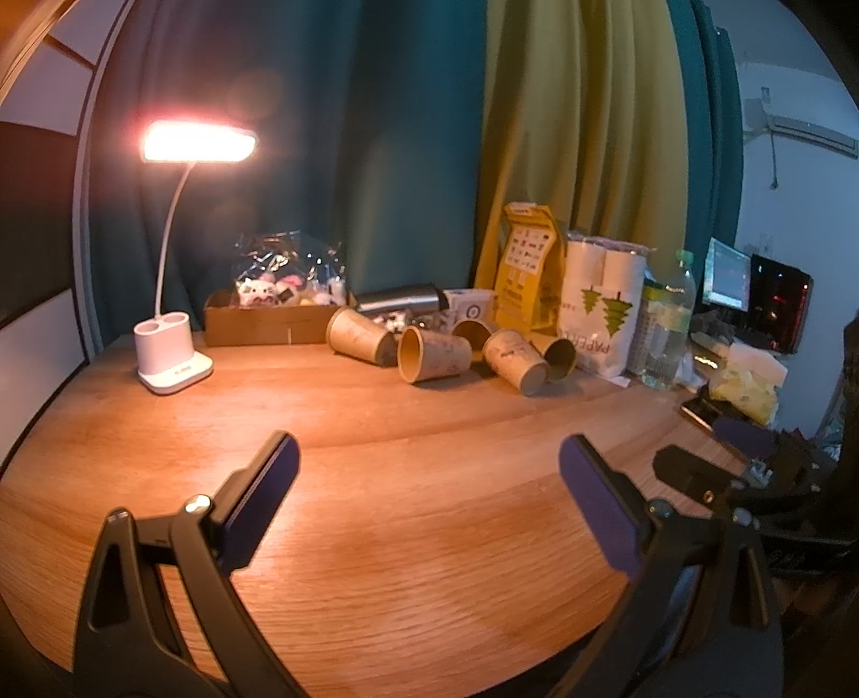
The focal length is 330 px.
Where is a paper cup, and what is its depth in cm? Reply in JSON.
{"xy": [350, 333], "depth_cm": 46.6}
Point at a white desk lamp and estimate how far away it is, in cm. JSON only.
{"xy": [168, 362], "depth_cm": 33.8}
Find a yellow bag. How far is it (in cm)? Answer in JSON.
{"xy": [529, 277], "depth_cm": 56.4}
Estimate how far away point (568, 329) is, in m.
0.527
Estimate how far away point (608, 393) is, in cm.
44.9
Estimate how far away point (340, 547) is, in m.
0.196
